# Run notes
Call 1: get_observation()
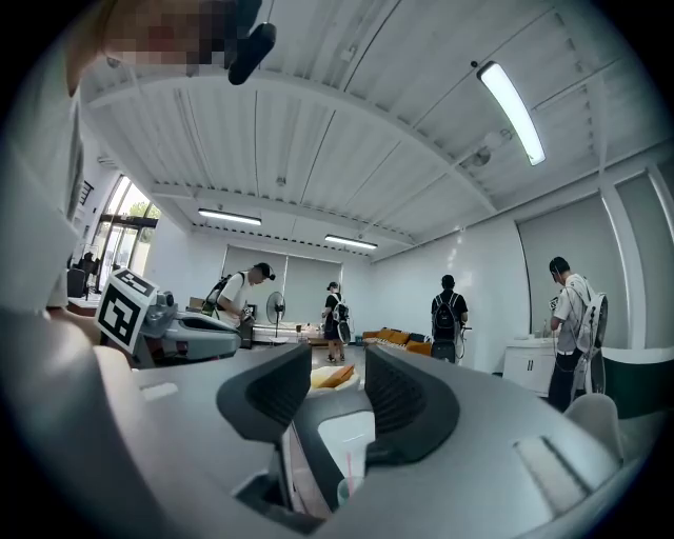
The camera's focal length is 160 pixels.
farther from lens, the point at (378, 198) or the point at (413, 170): point at (378, 198)
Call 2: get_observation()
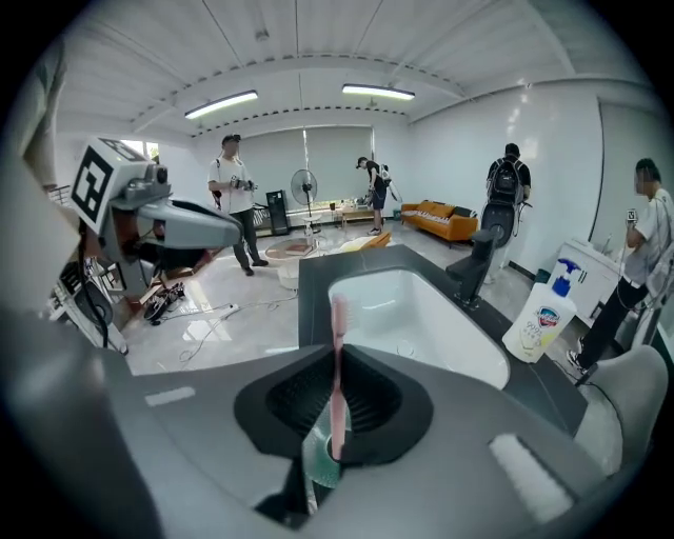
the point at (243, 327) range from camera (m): 1.32
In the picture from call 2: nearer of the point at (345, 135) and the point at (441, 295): point at (441, 295)
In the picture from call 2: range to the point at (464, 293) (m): 0.34
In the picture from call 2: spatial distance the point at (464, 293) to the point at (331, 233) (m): 3.29
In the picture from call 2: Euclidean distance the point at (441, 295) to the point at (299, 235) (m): 3.53
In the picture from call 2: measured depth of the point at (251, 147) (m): 3.01
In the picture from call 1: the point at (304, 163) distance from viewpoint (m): 1.69
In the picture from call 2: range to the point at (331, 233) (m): 3.49
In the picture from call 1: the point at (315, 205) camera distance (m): 2.59
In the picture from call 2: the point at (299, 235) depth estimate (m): 3.61
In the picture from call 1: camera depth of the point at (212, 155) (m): 1.42
